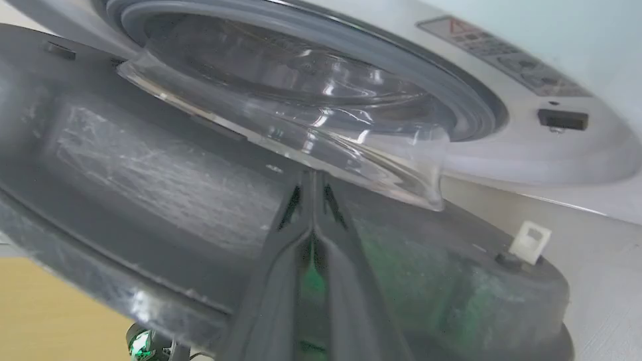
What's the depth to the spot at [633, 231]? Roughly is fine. Around 0.50 m
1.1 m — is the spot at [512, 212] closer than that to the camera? Yes
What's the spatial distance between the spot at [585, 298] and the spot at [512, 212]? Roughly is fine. Around 0.16 m
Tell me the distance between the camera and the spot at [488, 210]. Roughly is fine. Around 0.61 m
